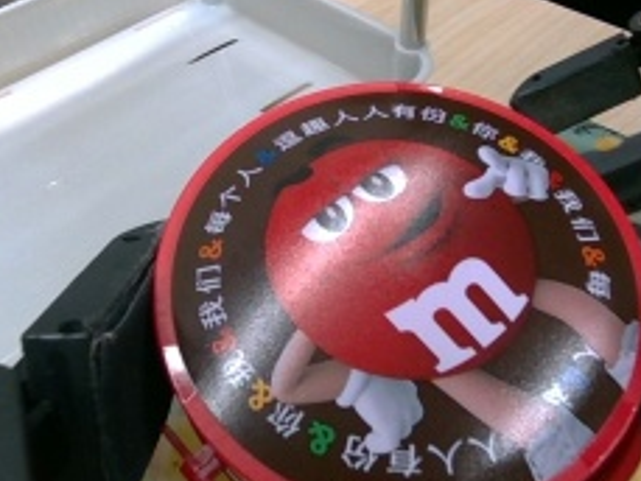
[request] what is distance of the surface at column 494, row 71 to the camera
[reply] 0.382 meters.
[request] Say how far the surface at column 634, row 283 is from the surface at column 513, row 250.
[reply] 0.015 meters.
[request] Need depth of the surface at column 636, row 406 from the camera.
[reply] 0.066 meters.
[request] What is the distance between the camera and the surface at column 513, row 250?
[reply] 0.074 meters.
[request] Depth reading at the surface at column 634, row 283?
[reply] 0.073 meters.
